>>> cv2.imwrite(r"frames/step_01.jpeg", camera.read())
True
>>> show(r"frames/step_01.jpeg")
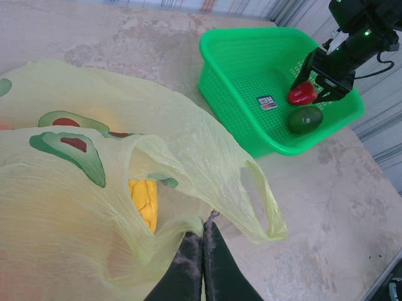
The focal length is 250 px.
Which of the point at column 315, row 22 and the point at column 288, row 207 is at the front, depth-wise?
point at column 288, row 207
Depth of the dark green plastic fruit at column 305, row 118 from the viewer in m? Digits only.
0.508
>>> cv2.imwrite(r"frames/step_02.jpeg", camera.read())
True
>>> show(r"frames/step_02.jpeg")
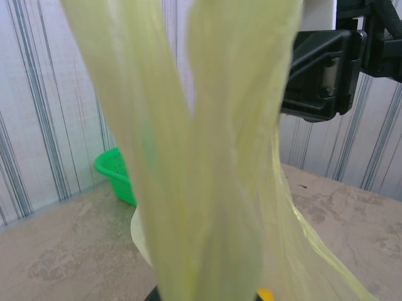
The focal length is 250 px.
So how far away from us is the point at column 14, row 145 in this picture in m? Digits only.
0.488
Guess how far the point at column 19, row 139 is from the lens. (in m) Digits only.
0.492
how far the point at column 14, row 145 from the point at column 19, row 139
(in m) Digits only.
0.016
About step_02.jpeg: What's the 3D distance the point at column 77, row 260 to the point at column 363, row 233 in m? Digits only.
0.550
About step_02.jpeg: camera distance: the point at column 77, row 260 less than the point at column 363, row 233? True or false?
True.
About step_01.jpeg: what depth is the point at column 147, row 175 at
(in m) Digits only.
0.272
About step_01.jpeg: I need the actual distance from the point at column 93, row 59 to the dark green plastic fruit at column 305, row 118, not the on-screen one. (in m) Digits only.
0.425
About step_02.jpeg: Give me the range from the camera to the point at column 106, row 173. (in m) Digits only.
0.501
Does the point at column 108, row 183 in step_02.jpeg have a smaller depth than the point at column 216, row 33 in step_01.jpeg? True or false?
False.
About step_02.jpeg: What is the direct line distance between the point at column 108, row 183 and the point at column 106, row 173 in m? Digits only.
0.148
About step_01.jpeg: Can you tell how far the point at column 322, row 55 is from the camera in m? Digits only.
0.496
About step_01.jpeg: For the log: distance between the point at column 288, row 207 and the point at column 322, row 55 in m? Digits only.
0.317
